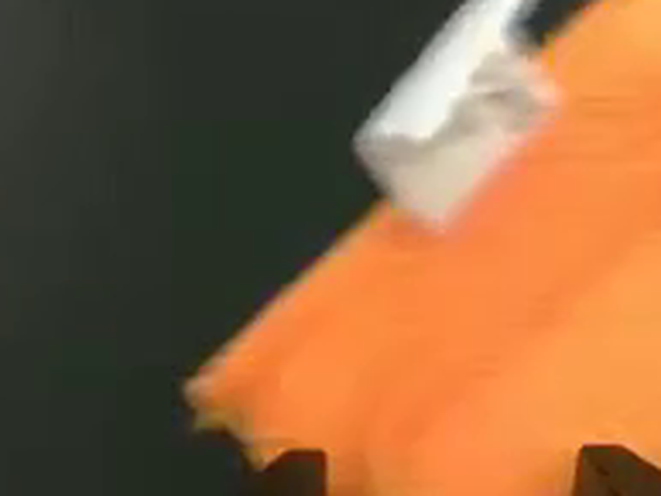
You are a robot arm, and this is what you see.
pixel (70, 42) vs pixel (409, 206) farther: pixel (70, 42)
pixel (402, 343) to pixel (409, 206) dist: 1.6 centimetres
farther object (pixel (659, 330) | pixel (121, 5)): pixel (121, 5)
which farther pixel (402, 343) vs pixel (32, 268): pixel (32, 268)
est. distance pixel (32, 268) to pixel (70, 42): 3.2 centimetres
